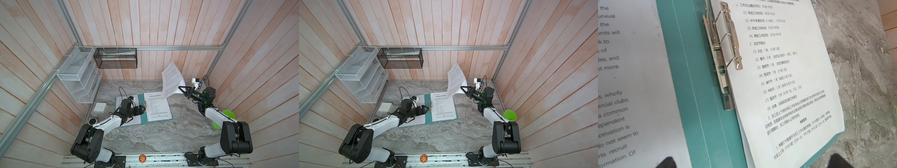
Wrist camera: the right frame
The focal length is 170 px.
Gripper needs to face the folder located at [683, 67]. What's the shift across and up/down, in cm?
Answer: 6 cm to the left, 1 cm up
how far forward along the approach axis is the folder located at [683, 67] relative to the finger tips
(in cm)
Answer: 9 cm
